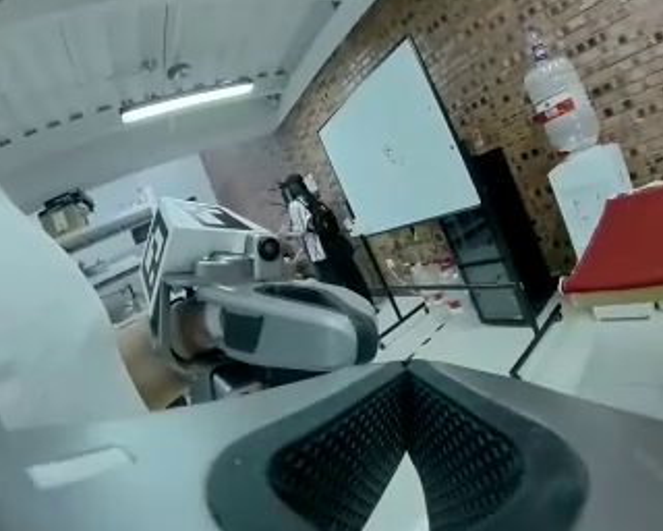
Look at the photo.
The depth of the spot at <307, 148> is 361.1 centimetres.
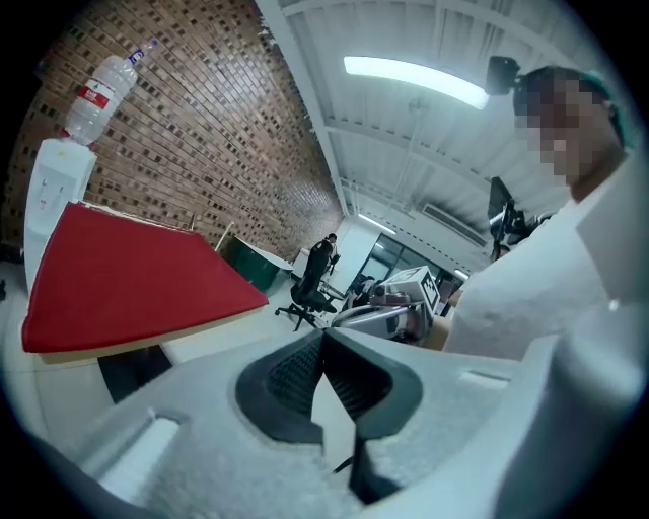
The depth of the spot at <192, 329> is 24.1 centimetres.
